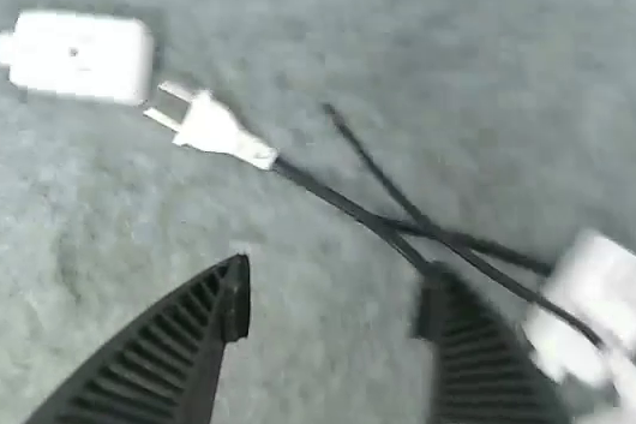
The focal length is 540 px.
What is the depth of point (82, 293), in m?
0.221
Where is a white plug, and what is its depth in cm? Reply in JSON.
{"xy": [75, 54], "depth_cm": 20.8}
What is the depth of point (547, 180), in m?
0.222
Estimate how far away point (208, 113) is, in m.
0.215
